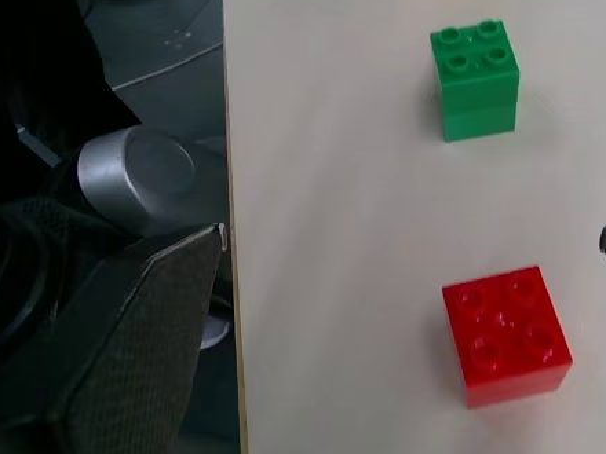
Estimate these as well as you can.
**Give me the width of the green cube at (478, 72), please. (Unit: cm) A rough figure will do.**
3

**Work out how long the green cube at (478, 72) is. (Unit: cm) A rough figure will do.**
4

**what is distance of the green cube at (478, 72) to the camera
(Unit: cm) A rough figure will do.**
21

